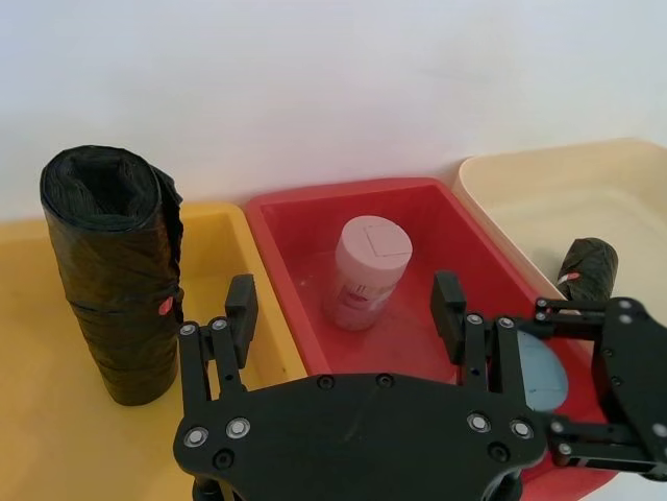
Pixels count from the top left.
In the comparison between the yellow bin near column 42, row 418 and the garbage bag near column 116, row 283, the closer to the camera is the garbage bag.
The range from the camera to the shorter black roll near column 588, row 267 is 40.1cm.
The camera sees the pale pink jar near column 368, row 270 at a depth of 27.4cm.
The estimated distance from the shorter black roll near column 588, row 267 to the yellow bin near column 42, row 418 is 45.8cm.
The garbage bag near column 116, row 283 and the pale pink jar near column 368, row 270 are 15.7cm apart.
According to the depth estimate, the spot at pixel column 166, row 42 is 20.3cm from the camera.
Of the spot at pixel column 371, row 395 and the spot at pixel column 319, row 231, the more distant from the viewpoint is the spot at pixel column 319, row 231.
